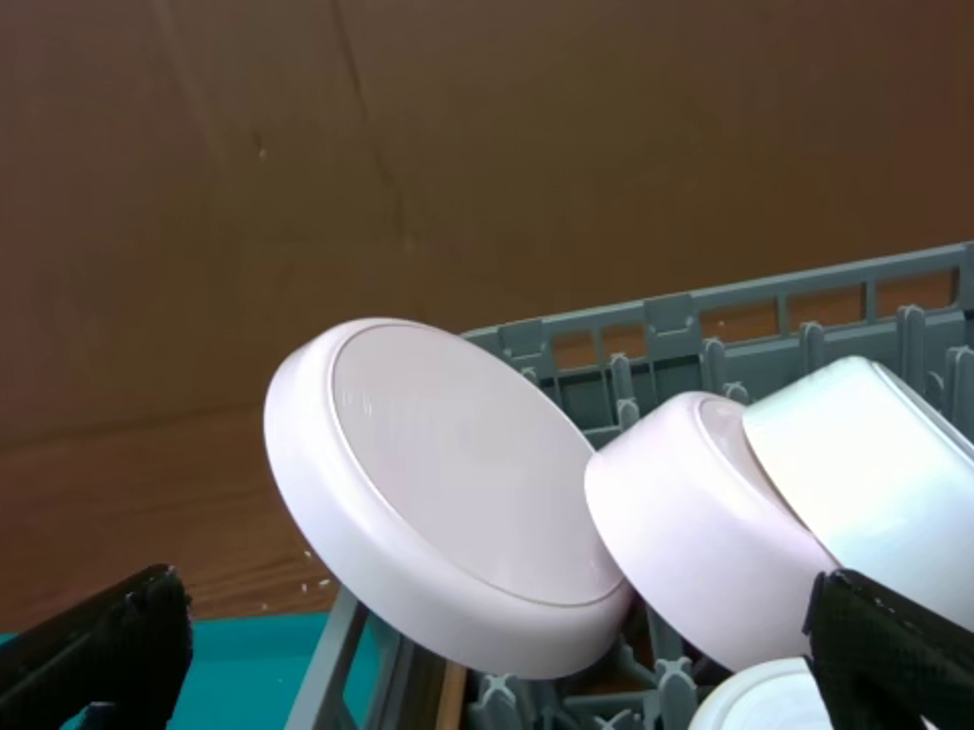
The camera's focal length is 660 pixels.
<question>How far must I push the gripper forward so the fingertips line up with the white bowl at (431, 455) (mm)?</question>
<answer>About 146 mm, forward only.</answer>
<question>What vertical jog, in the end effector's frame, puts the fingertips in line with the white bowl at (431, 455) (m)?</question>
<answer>It's 0.068 m down in the gripper's frame.</answer>
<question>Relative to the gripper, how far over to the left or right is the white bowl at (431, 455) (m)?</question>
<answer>Just about 0.027 m to the left.</answer>
